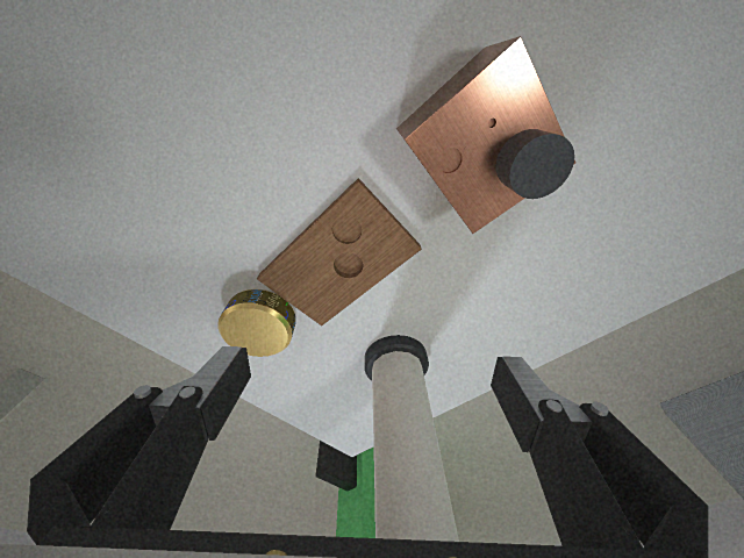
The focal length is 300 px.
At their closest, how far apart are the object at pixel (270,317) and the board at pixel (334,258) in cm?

0.5 centimeters

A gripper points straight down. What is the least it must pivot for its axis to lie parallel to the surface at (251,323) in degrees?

90°

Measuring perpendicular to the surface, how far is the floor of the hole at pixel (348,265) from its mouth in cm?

0.9 centimeters

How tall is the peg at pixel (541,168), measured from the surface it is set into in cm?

2.5 centimeters

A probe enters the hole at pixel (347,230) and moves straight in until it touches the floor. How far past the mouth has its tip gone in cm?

0.5 centimeters

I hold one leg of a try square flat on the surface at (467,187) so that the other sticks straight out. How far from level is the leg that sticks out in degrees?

90°

